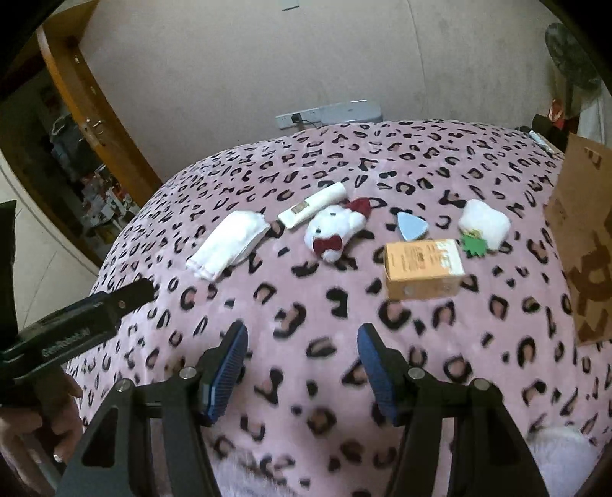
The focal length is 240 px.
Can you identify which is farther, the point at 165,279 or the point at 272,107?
the point at 272,107

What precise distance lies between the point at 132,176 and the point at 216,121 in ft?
2.56

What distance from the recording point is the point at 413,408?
59mm

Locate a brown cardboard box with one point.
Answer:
[581, 237]

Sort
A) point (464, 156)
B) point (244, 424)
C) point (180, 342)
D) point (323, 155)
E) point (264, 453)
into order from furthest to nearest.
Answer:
point (323, 155) → point (464, 156) → point (180, 342) → point (244, 424) → point (264, 453)

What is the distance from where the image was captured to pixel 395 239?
0.28m

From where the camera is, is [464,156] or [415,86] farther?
[415,86]

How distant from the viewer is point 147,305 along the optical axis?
34.7 cm

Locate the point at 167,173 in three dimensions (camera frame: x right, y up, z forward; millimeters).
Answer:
(-1070, 729, 1570)

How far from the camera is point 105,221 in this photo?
5.169ft

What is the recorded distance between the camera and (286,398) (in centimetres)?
21.1

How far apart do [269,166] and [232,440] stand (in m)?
0.51

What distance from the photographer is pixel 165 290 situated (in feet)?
1.15

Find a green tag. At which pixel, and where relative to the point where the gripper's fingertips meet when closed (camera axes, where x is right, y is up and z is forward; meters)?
[474,245], offset (0.210, 0.060, 0.100)

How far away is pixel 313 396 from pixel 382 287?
0.14 metres

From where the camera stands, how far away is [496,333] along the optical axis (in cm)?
17.6

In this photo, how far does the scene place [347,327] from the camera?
238mm

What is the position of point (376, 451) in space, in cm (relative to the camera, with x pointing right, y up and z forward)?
(6.8, -16.9, 15.4)

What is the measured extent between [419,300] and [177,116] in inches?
64.33
